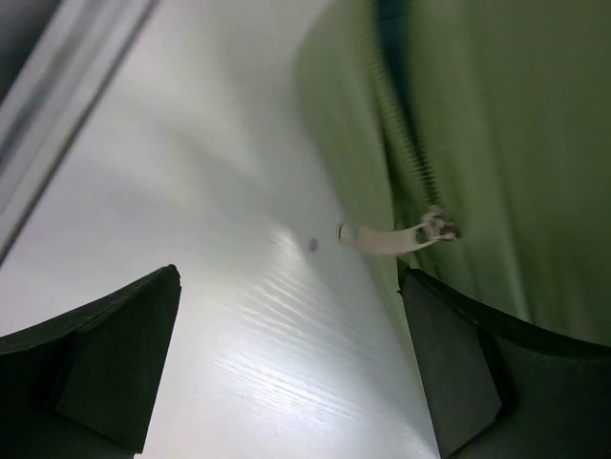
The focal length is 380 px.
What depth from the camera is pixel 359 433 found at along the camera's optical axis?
0.29 m

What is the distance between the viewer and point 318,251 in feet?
0.84

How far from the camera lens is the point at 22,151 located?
0.20m

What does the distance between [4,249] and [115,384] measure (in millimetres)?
168

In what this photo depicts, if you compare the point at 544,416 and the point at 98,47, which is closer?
the point at 544,416

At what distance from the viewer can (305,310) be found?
26.1 cm

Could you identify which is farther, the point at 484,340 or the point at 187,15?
the point at 187,15

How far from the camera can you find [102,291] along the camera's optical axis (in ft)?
0.74

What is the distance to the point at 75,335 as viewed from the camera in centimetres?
8.2

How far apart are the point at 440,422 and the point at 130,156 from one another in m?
0.21

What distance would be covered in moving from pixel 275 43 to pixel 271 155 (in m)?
0.07

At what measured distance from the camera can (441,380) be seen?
0.351 feet

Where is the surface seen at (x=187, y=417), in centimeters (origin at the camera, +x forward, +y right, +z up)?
(25.2, -8.3, -12.7)

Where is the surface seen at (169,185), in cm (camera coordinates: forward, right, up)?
(22.6, -8.5, 2.7)

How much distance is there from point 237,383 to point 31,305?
136mm

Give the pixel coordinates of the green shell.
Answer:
[496,143]

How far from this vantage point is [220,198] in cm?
23.5
